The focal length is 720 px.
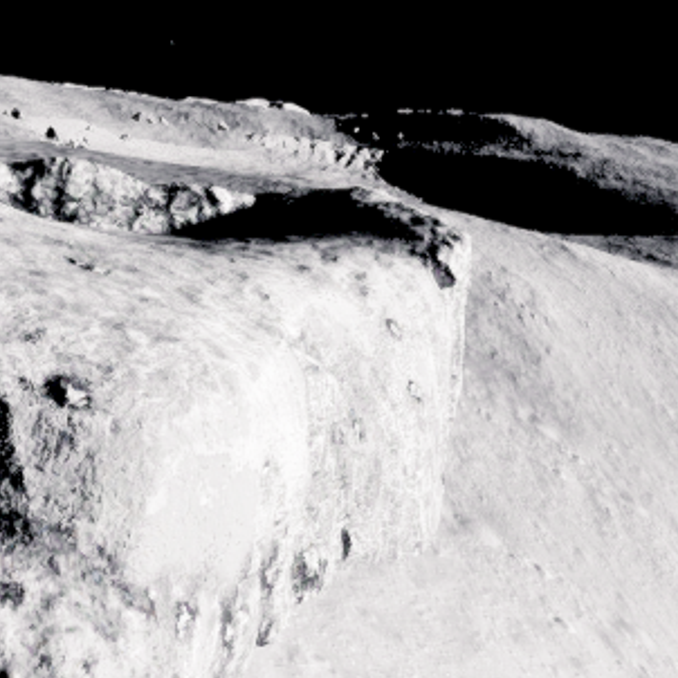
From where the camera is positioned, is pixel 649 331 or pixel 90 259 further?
pixel 649 331

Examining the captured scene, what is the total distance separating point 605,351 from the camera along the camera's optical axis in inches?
1687

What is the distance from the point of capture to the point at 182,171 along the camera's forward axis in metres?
61.9

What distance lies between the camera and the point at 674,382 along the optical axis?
4373 centimetres

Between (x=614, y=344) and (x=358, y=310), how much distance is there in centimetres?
3284

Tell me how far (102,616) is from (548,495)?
2269 centimetres

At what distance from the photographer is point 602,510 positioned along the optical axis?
2739cm

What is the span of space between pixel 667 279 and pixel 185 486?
68.4 m

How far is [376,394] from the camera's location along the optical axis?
14.9 meters

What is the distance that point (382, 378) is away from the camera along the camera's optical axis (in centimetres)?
1537

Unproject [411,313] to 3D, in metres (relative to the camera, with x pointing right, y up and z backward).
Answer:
(1.67, 0.53, -17.52)

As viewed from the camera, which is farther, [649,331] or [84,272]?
[649,331]

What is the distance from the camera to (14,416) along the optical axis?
6.48 m

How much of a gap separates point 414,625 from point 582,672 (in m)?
4.85

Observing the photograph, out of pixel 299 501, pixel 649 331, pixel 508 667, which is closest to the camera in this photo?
pixel 299 501

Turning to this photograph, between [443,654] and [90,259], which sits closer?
[90,259]

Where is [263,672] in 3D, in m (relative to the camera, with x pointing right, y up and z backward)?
(-0.98, -4.32, -8.85)

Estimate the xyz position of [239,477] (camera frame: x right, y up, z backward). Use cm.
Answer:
(-115, -159, -797)

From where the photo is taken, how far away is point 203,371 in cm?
807

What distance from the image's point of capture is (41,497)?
6.25m

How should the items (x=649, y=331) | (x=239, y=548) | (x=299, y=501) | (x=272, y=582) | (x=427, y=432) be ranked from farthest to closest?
(x=649, y=331), (x=427, y=432), (x=299, y=501), (x=272, y=582), (x=239, y=548)

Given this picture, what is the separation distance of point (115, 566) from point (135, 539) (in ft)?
1.04

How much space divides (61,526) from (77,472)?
1.68ft
